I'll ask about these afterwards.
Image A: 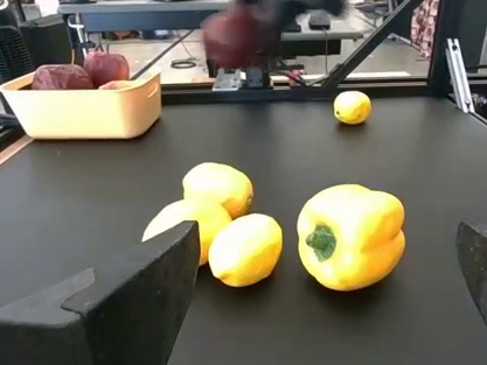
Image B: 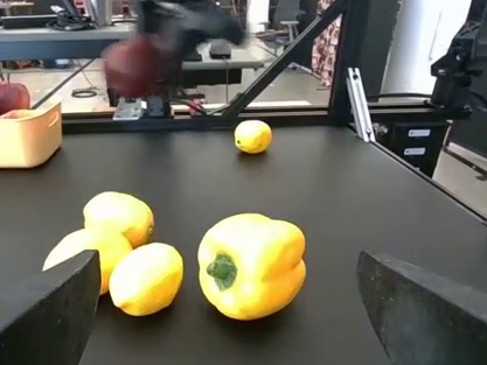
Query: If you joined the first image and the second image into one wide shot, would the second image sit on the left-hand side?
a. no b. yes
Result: a
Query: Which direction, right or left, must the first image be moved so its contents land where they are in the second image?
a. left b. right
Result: a
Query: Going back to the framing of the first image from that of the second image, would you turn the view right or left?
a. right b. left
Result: b
